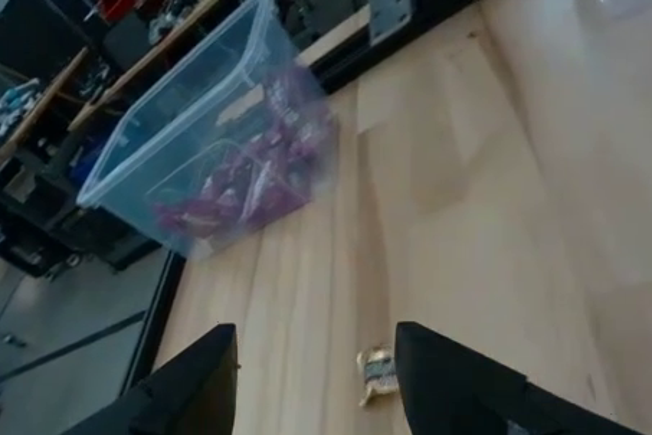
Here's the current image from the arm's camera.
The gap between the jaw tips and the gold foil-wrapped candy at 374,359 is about 194 mm.
